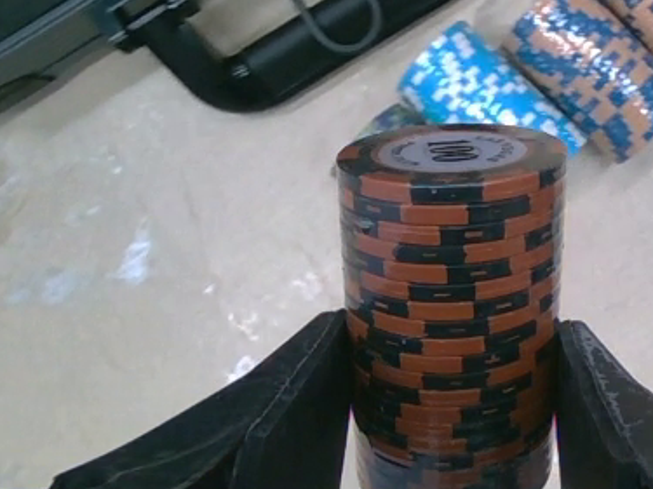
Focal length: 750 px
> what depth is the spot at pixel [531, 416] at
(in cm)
13.0 centimeters.
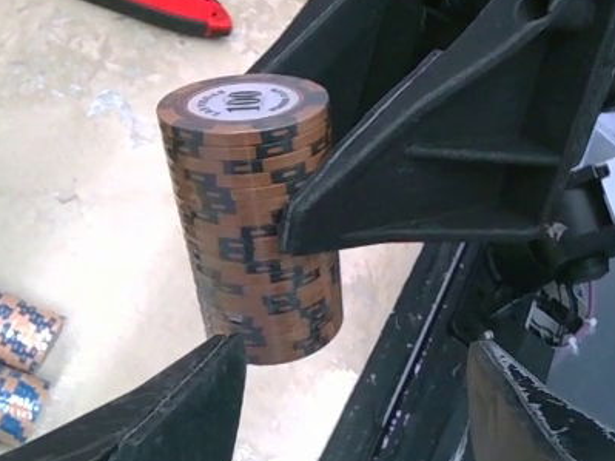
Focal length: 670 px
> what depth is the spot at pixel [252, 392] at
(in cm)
49.3 centimeters.
